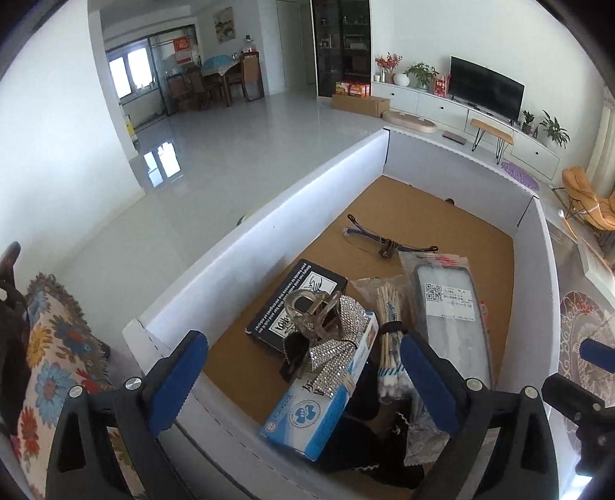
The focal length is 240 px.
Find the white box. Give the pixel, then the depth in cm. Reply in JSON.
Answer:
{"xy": [270, 215], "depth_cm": 22.3}

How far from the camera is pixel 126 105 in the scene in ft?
9.683

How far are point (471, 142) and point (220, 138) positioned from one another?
2.728 metres

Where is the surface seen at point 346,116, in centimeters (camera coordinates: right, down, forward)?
(46.0, -155.4, 243.3)

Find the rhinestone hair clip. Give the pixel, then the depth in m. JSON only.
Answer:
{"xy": [327, 334], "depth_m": 0.167}

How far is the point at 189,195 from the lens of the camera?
146.8 cm

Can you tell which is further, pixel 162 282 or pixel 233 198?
pixel 233 198

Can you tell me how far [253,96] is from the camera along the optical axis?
3399 mm

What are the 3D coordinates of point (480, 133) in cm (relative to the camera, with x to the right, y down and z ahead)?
(185.8, -129.5, 184.3)

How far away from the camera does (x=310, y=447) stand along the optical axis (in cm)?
11.5

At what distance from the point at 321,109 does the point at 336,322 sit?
3.094 meters

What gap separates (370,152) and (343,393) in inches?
13.25

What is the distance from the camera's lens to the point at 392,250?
304 millimetres

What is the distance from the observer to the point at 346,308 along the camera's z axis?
182 mm

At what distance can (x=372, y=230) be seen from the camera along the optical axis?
341mm

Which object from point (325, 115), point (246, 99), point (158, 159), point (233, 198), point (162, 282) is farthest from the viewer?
point (246, 99)

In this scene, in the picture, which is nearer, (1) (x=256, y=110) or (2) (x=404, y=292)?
(2) (x=404, y=292)

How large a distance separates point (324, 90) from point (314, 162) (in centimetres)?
196.4

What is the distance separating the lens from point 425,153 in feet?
1.192
